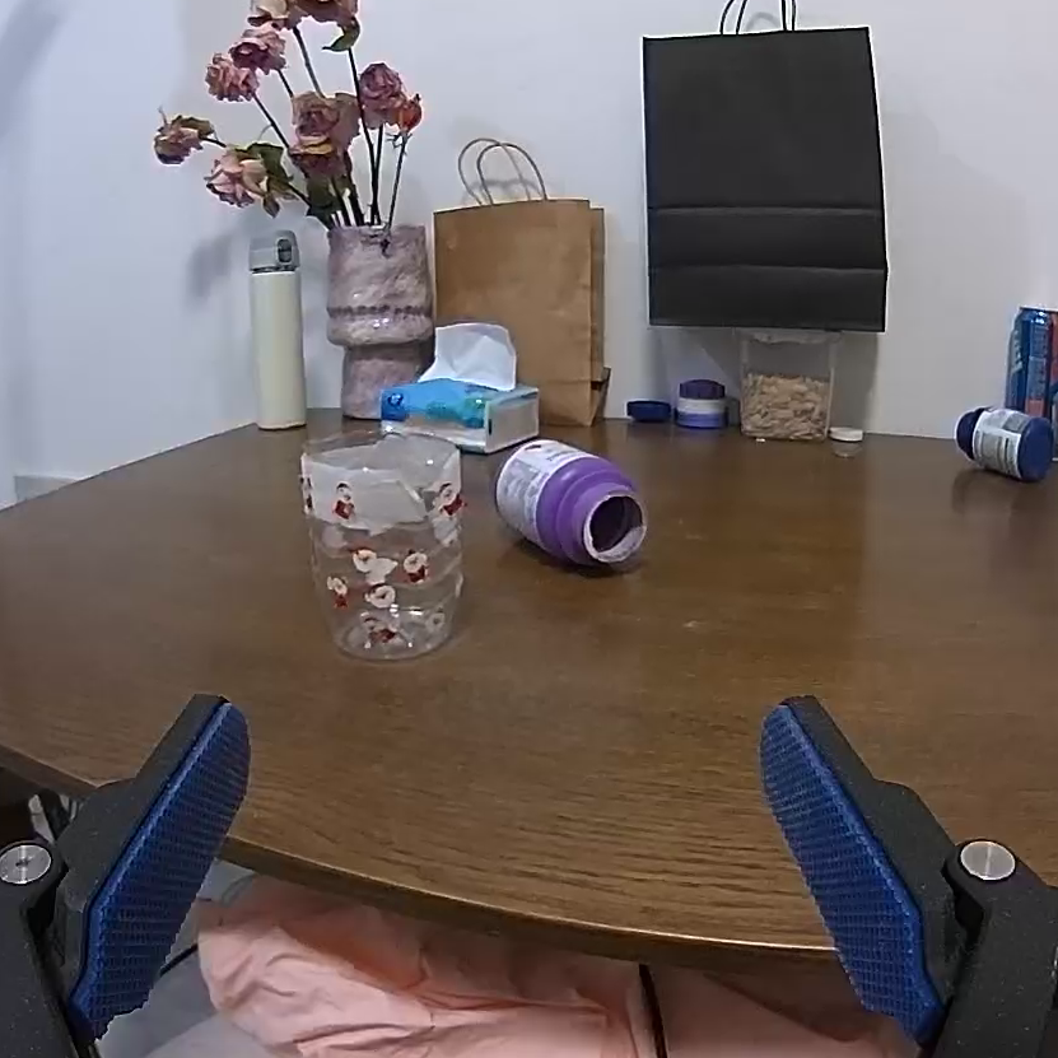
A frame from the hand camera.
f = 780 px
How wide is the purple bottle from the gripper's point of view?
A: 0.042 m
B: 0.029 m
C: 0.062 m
C
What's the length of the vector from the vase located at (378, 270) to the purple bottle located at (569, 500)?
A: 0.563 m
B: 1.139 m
A
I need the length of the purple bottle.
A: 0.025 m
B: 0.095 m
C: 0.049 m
B
